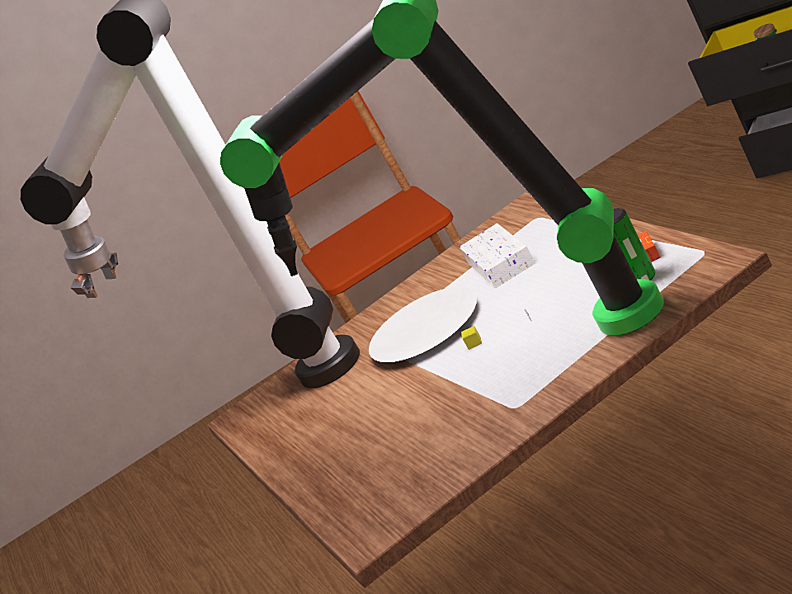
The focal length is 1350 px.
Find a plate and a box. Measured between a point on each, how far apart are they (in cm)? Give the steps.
Plate: at (422, 324), depth ≈ 261.1 cm
Box: at (497, 255), depth ≈ 261.4 cm
Offset in the image plane ≈ 19.7 cm
Depth offset = 261.4 - 261.1 = 0.3 cm
Distance = √(offset in the image plane² + depth offset²) = √(19.7² + 0.3²) = 19.7 cm
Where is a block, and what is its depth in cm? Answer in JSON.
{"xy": [471, 337], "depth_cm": 242.3}
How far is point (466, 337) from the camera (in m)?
2.42
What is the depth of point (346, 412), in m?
2.47
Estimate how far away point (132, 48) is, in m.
2.33
